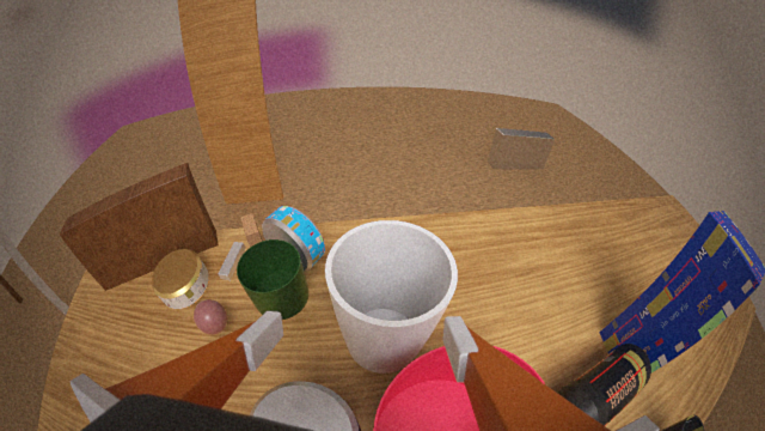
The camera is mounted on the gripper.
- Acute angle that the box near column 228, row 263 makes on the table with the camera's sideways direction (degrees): 87
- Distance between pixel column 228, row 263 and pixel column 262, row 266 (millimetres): 60
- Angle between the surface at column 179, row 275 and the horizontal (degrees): 0
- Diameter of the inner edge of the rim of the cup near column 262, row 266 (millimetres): 73
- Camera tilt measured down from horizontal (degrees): 42
